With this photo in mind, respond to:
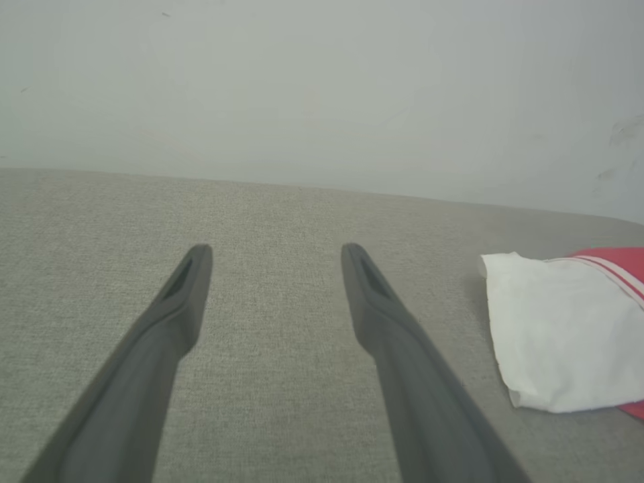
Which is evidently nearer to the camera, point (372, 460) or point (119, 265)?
point (372, 460)

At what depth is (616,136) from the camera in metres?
0.655

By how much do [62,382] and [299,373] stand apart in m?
0.129

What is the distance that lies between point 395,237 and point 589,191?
2.087 feet

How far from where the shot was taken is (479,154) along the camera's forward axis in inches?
24.57

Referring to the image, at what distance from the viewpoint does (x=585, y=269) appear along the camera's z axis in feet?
0.861

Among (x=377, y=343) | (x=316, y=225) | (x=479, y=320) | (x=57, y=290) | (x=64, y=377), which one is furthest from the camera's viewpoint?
(x=316, y=225)

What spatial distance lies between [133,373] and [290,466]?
13.0cm

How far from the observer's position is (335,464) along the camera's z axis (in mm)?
163

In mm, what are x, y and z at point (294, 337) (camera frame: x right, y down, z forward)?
(-18, 62, 214)

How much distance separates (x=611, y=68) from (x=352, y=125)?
45.3cm

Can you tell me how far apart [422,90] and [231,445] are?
1.786ft

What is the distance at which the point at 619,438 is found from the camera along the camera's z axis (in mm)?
210

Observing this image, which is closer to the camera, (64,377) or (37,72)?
(64,377)

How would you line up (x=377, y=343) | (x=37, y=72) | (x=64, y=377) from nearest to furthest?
1. (x=377, y=343)
2. (x=64, y=377)
3. (x=37, y=72)

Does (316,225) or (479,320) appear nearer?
(479,320)

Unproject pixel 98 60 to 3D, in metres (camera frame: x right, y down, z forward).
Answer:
(-0.313, -0.255, 0.416)

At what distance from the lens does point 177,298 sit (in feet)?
0.250

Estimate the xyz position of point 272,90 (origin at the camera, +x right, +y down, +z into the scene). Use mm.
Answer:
(-77, -229, 486)

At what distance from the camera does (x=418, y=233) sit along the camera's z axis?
360 millimetres

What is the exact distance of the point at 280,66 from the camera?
1.536ft

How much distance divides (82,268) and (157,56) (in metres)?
0.354

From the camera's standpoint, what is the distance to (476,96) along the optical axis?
0.554 m
